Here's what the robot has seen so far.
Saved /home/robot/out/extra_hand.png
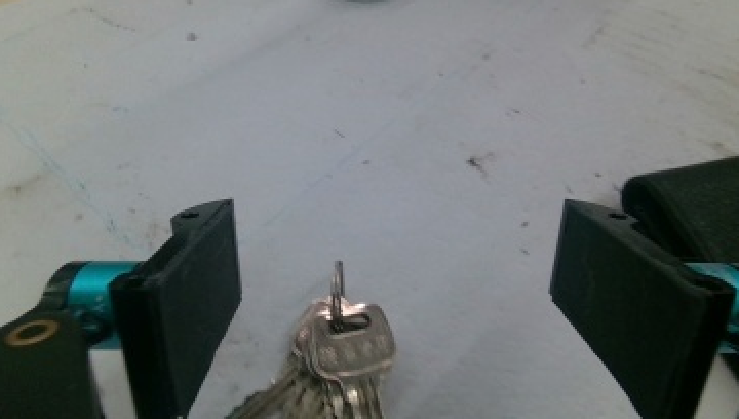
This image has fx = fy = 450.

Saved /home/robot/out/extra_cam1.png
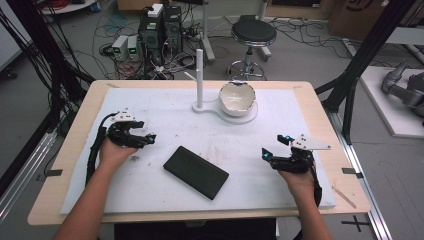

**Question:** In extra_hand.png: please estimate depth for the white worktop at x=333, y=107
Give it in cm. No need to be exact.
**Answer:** 20 cm

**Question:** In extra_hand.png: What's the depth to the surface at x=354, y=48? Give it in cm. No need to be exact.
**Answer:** 23 cm

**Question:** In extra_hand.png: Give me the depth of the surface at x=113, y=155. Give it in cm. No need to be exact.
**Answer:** 18 cm

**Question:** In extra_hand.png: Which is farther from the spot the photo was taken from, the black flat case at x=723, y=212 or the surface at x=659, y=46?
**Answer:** the surface at x=659, y=46

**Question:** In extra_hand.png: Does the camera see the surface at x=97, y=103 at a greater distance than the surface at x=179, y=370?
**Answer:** yes

